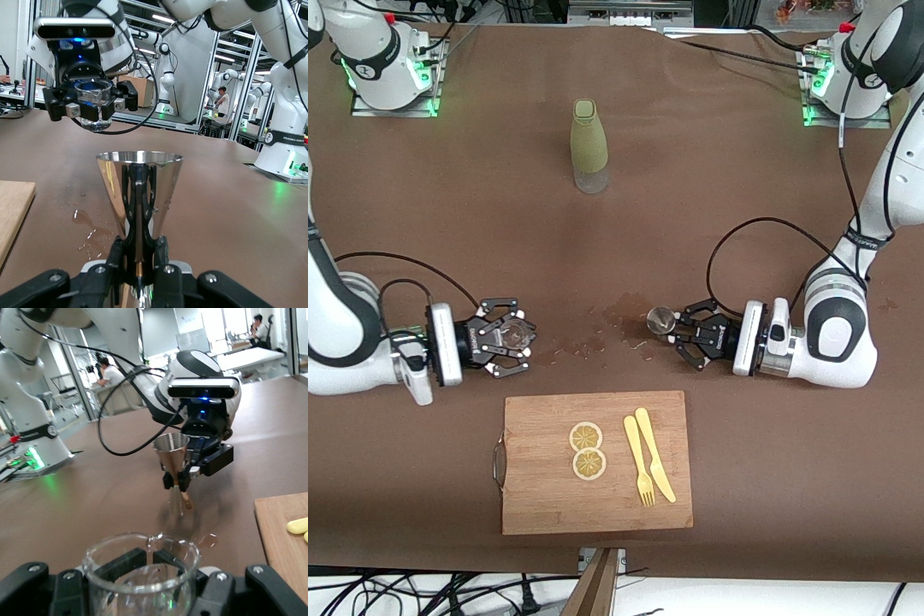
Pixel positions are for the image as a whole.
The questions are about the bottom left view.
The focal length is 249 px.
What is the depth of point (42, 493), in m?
0.696
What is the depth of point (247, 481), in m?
0.485
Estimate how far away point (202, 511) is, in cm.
43.3
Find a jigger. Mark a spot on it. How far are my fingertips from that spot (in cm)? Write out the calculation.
Where the fingertips would meet: at (152, 553), depth ≈ 16.4 cm
Jigger: at (173, 452), depth ≈ 32.6 cm
Ahead = object depth - fingertip depth = 32.6 - 16.4 = 16.2 cm
Right of the fingertips ≈ 1.6 cm
Down from the fingertips ≈ -7.3 cm
Distance = sqrt(ahead^2 + right^2 + down^2) = sqrt(16.2^2 + 1.6^2 + (-7.3)^2) = 17.8 cm
